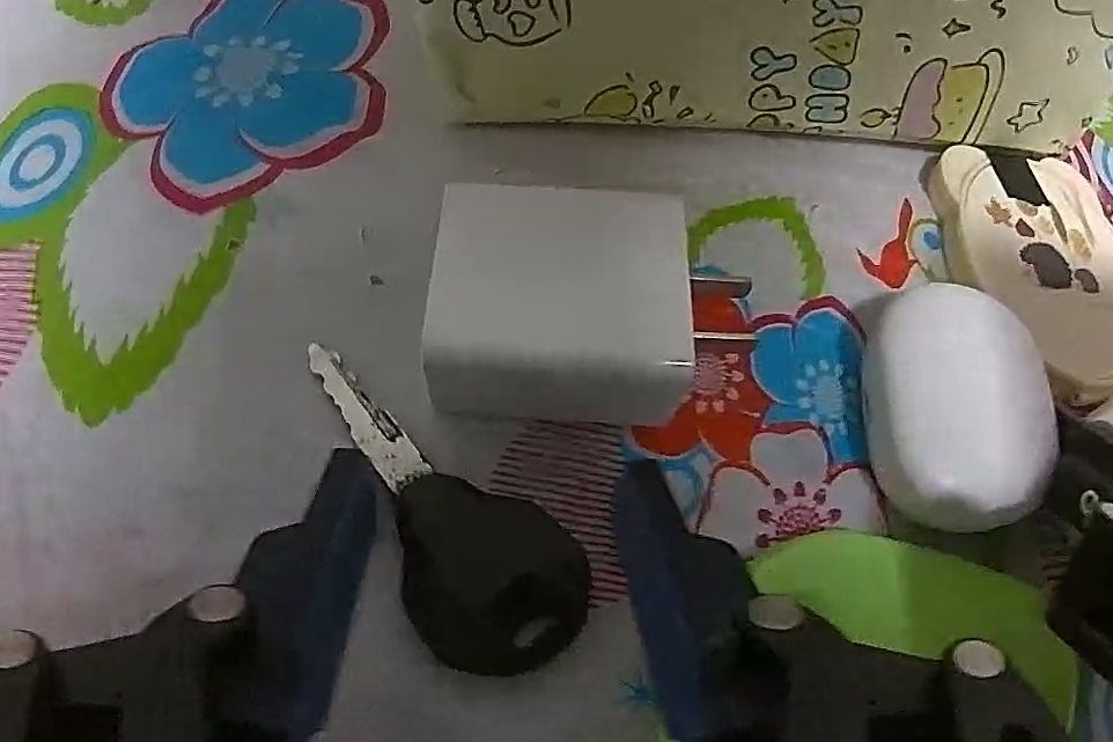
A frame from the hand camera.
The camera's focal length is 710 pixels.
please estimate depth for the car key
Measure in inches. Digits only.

4.3

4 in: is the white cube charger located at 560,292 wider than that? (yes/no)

no

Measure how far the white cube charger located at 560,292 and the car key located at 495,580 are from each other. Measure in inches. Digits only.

1.9

